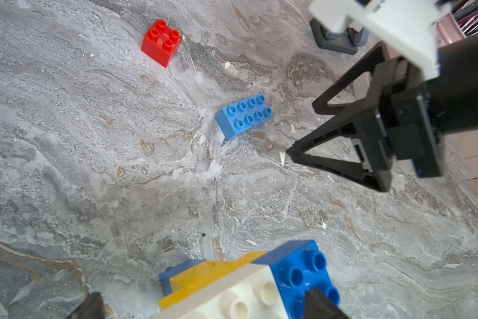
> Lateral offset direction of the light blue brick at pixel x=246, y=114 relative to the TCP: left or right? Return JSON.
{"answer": "right"}
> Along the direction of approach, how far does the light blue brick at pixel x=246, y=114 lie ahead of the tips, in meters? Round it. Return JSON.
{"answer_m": 0.20}
